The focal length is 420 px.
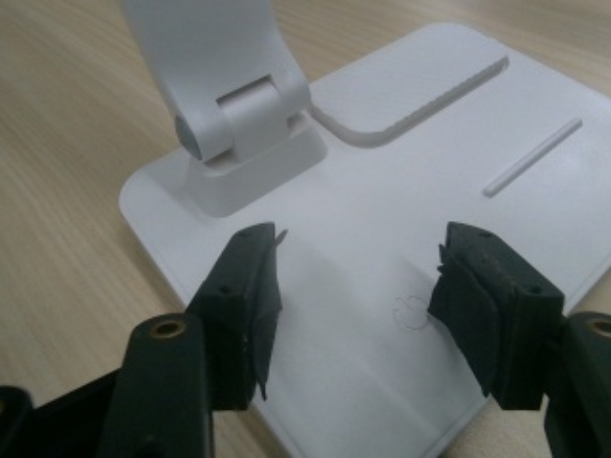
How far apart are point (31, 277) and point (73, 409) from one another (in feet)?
0.321

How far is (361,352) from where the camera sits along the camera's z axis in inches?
4.03

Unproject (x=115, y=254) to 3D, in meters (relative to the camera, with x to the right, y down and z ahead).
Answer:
(-0.064, 0.009, 0.143)

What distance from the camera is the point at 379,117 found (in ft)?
0.479

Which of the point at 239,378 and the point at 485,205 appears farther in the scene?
the point at 485,205

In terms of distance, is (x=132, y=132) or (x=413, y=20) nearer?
(x=132, y=132)

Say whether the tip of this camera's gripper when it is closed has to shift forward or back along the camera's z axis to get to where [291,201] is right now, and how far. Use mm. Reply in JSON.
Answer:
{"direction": "forward", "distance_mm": 19}

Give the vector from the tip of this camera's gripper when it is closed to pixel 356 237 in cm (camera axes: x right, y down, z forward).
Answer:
(0.2, -0.4, 1.0)

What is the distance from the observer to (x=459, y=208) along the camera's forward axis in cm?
12.7

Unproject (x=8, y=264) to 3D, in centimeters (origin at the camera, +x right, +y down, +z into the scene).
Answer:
(-10.0, 1.2, 14.3)

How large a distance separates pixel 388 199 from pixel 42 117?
0.543 ft

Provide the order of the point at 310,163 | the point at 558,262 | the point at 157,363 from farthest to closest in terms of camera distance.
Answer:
the point at 310,163 → the point at 558,262 → the point at 157,363

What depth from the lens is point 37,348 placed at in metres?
0.124

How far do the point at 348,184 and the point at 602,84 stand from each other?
144 millimetres

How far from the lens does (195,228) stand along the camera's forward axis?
0.127 m

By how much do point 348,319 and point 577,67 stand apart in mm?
182

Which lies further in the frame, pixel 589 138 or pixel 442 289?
pixel 589 138

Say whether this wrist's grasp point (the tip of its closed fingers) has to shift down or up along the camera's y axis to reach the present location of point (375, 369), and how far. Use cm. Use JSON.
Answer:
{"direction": "down", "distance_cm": 2.7}

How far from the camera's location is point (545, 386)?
66 mm

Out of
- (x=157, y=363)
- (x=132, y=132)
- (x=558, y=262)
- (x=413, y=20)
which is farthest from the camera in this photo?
(x=413, y=20)

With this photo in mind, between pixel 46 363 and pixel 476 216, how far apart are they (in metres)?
0.133

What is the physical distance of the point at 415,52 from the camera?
17.0 cm

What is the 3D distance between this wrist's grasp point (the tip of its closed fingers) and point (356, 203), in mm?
23

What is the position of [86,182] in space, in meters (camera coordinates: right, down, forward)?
(-0.085, -0.018, 0.166)

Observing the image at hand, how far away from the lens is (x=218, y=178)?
122 mm

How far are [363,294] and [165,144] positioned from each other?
4.46 inches

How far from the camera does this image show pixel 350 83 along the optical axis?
0.527 ft
